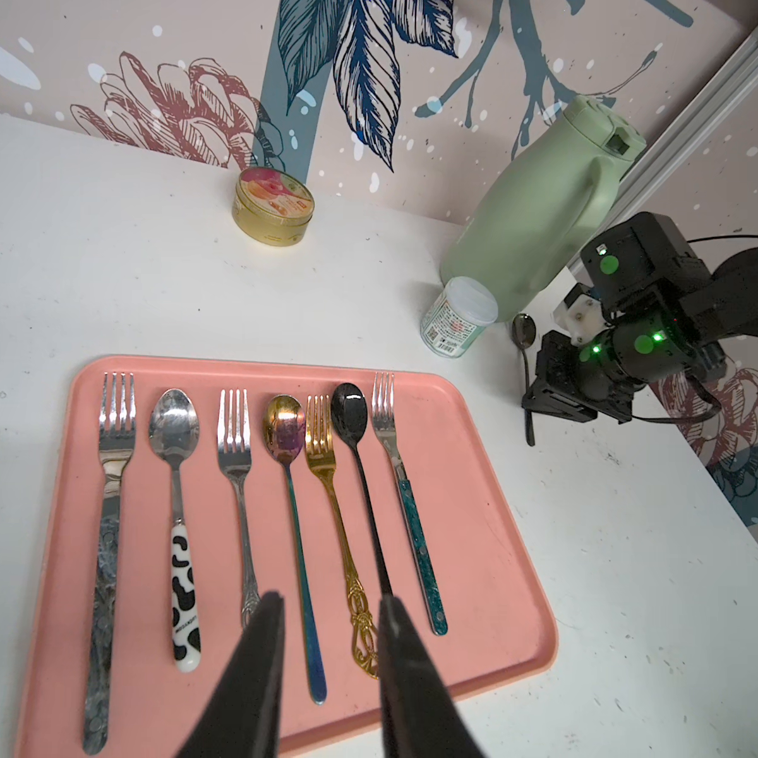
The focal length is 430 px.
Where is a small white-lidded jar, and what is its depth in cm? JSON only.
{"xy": [463, 311], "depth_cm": 48.1}
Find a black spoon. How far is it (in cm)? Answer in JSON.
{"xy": [349, 406], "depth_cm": 39.8}
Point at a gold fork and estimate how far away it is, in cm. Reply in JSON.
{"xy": [319, 443], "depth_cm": 38.5}
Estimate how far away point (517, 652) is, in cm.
34.6
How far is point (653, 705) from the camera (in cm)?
36.7
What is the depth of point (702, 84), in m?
0.68
